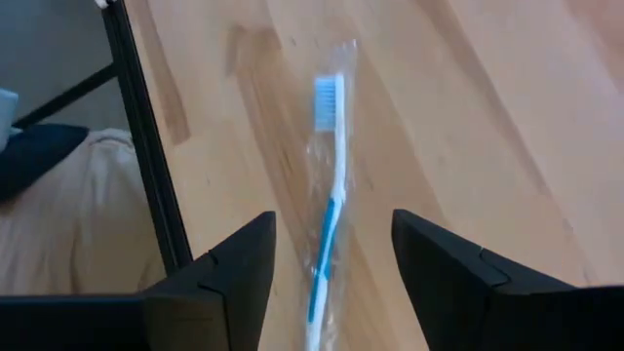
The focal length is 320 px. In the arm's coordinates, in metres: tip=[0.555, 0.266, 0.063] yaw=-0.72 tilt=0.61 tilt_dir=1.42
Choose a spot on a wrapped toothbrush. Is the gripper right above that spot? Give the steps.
Wrapped toothbrush: at (328, 211)
Where the gripper would land: (368, 223)
Gap right in the image ~ -0.020 m
Gap up in the image ~ 0.006 m
Image right, in the arm's axes = (cos(yaw), sin(yaw)) = (cos(-0.72), sin(-0.72)) = (0.752, -0.659)
Image up, in the arm's axes = (-sin(yaw), cos(yaw)) = (0.659, 0.752)
Move = gap right * image right + gap up * image up = -0.020 * (0.752, -0.659) + 0.006 * (0.659, 0.752) = (-0.011, 0.018) m
New position = tip + move = (0.555, 0.266) + (-0.011, 0.018) = (0.544, 0.284) m
Distance to move = sqrt((-0.011)**2 + 0.018**2) = 0.021 m
Lined up (within 0.02 m)? 0.021 >= 0.02, so no
